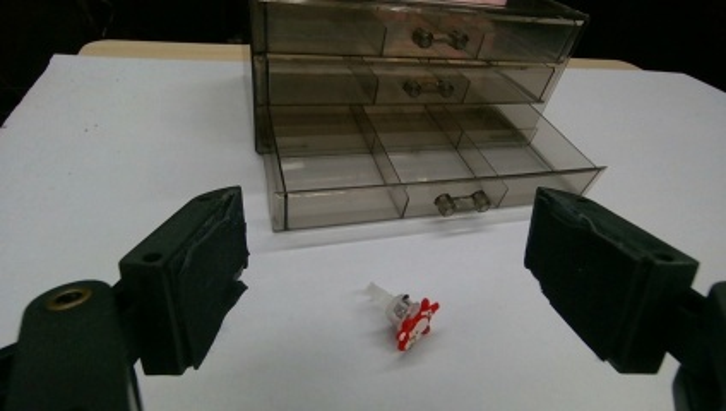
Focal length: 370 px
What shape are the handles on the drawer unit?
They're dumbbell-like, with a rounded knob at each end of a short bar.
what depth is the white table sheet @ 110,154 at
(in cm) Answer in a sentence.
The estimated depth of the white table sheet @ 110,154 from the camera is 24.0 cm.
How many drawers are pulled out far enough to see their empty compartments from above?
One
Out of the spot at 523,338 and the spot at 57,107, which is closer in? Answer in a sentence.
In the comparison between the spot at 523,338 and the spot at 57,107, the closer to the camera is the spot at 523,338.
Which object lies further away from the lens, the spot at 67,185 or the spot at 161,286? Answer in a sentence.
Of the spot at 67,185 and the spot at 161,286, the more remote from the camera is the spot at 67,185.
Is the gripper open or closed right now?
Open
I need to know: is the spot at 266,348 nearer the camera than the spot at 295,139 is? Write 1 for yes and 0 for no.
1
